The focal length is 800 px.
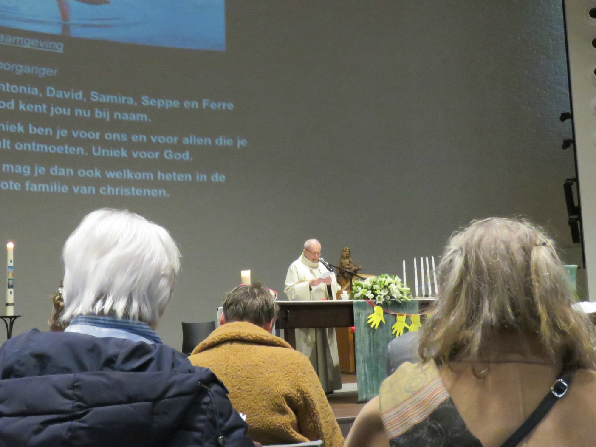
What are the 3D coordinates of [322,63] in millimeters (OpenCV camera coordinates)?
(275, -1788, 8866)

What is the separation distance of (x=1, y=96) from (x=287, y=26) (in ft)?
10.4

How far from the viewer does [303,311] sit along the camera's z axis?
17.2 feet

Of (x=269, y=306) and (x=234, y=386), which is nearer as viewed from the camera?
(x=234, y=386)

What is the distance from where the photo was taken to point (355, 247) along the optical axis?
879 centimetres

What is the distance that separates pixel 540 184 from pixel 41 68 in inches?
221

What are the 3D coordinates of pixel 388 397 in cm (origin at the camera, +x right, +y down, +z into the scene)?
(14, 28, 128)

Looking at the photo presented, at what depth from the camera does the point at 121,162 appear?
25.2ft

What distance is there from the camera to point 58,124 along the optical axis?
738cm

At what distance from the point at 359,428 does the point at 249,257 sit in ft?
23.2

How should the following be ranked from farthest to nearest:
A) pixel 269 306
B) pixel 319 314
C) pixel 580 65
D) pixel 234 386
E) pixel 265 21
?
pixel 265 21
pixel 580 65
pixel 319 314
pixel 269 306
pixel 234 386

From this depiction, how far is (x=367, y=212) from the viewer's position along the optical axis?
29.1 ft

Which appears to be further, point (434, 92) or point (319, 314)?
point (434, 92)

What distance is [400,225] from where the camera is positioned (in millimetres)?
8971

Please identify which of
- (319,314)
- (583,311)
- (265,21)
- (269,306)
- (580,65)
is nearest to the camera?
(583,311)

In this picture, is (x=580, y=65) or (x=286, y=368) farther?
(x=580, y=65)

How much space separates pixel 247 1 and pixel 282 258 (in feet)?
9.21

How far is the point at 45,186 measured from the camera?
289 inches

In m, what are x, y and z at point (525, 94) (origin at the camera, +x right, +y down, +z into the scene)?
(2.62, -1.49, 9.21)

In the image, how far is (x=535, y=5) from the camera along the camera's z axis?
9.22 m

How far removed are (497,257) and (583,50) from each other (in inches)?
260

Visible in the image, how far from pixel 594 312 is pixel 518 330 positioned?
3103mm

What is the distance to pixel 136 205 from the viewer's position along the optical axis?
7769mm
